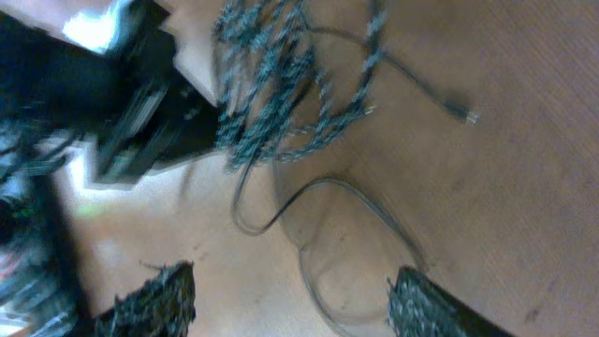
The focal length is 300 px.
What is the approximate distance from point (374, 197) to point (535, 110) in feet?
0.454

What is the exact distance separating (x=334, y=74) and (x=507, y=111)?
144 mm

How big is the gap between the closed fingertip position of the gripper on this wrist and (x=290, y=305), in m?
0.199

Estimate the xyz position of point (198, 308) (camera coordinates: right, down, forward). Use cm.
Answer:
(-9.7, 14.0, 30.0)

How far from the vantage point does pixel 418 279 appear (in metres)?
0.081

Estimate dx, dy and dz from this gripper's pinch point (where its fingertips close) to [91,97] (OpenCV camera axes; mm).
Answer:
(-106, -71, 61)

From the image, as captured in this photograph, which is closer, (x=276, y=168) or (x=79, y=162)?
(x=276, y=168)

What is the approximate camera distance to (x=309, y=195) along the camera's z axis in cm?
27.7

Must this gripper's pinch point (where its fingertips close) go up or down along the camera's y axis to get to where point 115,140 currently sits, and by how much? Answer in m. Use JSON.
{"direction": "up", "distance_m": 0.050}

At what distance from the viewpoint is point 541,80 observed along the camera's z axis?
231mm

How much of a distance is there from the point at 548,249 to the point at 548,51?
5.89 inches

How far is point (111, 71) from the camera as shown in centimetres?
16.2

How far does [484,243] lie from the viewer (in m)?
0.233

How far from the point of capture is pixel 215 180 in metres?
0.307

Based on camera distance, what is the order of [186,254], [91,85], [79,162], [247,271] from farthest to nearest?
1. [79,162]
2. [186,254]
3. [247,271]
4. [91,85]

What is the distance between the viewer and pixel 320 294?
26.6 centimetres

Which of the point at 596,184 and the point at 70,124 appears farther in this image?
the point at 596,184

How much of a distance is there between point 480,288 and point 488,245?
33mm

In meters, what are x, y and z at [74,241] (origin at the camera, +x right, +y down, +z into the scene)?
(-0.265, 0.087, 0.358)

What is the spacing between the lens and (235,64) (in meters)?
0.312

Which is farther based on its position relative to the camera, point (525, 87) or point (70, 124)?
point (525, 87)

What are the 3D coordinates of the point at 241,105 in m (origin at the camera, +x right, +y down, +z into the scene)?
(-0.056, -0.063, 0.306)

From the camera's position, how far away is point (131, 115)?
0.165 metres

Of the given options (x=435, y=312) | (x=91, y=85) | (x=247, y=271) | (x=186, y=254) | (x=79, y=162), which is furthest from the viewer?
(x=79, y=162)

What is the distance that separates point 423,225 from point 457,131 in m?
0.081

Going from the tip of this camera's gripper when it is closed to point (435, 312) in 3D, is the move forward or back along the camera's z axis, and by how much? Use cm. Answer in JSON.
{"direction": "back", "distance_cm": 2.6}

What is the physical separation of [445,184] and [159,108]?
0.217 m
